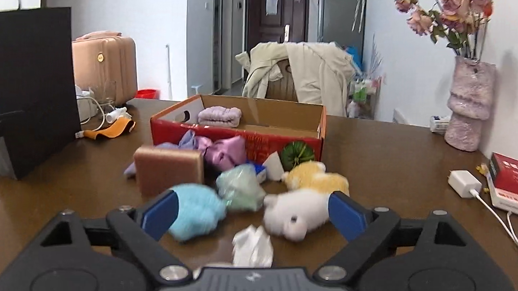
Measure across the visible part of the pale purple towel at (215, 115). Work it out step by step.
Physical size: about 10.0 cm
Endpoints: (198, 114), (240, 118)
Apparent size = sqrt((240 - 198)^2 + (118 - 114)^2) = 42 px
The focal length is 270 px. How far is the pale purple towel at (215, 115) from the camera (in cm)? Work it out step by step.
Depth = focal length * physical size / apparent size = 270 * 10.0 / 42 = 64.3 cm
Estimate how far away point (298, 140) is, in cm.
41.6
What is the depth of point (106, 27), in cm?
289.8
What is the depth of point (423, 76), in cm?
103.0
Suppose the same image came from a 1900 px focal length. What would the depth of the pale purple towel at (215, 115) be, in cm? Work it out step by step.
Depth = focal length * physical size / apparent size = 1900 * 10.0 / 42 = 452.4 cm
